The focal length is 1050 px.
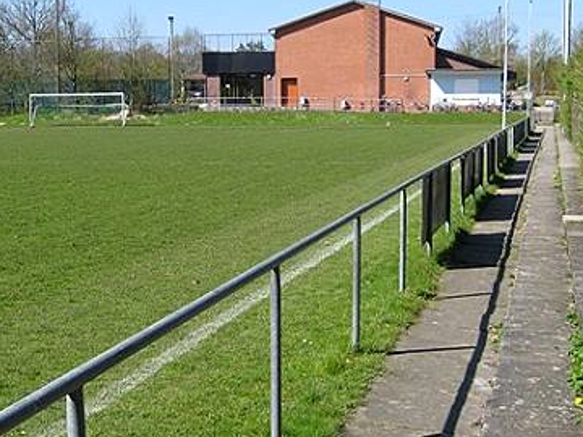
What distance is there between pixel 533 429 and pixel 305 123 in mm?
56846

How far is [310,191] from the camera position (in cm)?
1973

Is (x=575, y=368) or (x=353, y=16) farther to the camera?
(x=353, y=16)

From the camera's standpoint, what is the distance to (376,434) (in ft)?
17.2

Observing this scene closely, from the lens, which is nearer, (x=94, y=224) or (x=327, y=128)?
(x=94, y=224)

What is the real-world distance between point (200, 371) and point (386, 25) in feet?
238

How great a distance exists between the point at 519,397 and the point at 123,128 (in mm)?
54030

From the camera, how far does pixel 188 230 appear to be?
546 inches

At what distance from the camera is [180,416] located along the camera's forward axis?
5601 millimetres

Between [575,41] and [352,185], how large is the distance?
24.3 meters

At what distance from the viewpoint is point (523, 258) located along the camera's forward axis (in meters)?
11.0

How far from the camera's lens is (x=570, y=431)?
5.21 meters

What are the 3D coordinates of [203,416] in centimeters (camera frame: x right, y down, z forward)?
(-47, 106, 560)

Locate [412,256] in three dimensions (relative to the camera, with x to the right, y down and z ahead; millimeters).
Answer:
(1212, 383, 10615)

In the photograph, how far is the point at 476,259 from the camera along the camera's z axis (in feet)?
36.4

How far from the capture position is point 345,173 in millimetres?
24283

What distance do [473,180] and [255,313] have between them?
30.0 ft

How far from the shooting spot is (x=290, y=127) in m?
59.1

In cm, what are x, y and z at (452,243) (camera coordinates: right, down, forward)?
(179, 28, 1176)

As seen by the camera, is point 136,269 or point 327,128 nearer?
point 136,269

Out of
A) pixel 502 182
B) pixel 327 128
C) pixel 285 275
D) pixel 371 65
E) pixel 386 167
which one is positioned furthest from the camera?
pixel 371 65

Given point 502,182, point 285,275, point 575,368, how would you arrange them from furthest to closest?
point 502,182 > point 285,275 > point 575,368

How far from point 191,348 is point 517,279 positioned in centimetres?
368
